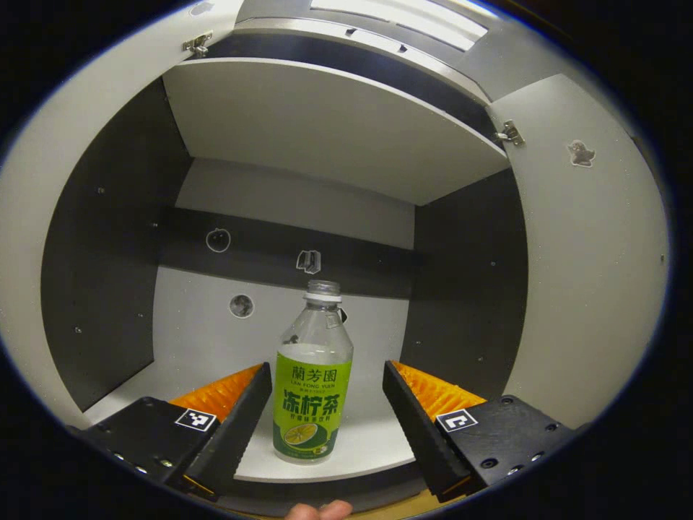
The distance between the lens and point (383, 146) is 29.4cm.
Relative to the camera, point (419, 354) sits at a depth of 39.4cm.
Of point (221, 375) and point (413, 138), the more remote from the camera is point (221, 375).
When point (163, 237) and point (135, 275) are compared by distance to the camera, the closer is point (135, 275).
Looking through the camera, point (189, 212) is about 32.0cm away.
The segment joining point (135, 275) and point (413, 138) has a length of 42.8cm.
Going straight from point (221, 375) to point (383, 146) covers 48.9cm.
